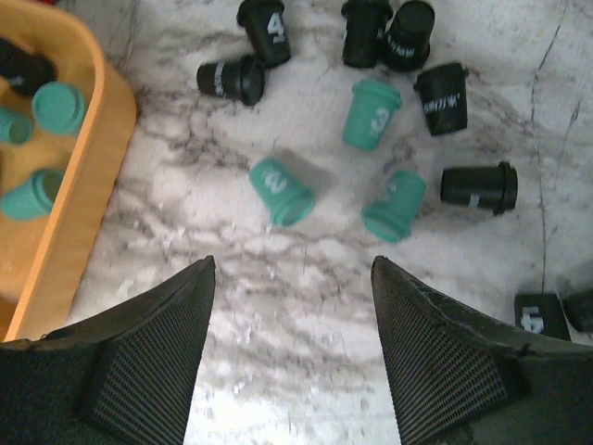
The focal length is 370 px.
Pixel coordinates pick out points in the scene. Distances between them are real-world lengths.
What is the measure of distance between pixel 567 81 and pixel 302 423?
0.311 metres

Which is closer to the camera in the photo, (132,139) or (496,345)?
(496,345)

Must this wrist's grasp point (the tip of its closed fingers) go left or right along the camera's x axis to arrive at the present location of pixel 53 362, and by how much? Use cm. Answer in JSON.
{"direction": "left", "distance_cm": 3.0}

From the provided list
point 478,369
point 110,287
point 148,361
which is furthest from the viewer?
point 110,287

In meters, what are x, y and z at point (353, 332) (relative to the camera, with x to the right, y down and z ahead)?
(0.039, 0.077, 0.260)

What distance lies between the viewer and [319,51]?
27.7 cm

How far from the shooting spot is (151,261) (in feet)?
0.908

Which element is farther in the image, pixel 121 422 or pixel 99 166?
pixel 99 166

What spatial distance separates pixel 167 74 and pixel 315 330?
228 millimetres

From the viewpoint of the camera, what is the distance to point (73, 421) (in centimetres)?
6.0

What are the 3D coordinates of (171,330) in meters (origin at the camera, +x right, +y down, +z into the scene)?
(-0.035, 0.029, 0.099)

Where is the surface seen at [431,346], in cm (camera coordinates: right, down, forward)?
(3.0, 2.8, 8.2)

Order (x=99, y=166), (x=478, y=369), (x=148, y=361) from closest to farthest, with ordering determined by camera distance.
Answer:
(x=478, y=369)
(x=148, y=361)
(x=99, y=166)

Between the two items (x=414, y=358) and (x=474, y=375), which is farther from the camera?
(x=414, y=358)

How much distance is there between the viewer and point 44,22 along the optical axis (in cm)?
23.9

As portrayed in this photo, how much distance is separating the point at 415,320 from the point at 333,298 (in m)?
0.172

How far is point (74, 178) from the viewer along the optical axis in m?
0.219

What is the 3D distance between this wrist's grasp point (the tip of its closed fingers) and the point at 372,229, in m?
0.118

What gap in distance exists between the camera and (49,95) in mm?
244

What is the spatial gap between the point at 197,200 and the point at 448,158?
188 millimetres

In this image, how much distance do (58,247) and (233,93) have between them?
0.153 metres

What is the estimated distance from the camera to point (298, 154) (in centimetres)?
27.2

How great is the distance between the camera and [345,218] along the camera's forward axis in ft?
0.873

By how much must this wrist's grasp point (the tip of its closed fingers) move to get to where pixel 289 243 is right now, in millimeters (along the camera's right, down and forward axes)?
(-1, -4, 120)

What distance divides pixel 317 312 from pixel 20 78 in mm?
278

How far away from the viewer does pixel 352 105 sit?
24.9 centimetres

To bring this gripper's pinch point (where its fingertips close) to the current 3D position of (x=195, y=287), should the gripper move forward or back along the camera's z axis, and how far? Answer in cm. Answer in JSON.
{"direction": "back", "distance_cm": 2.9}
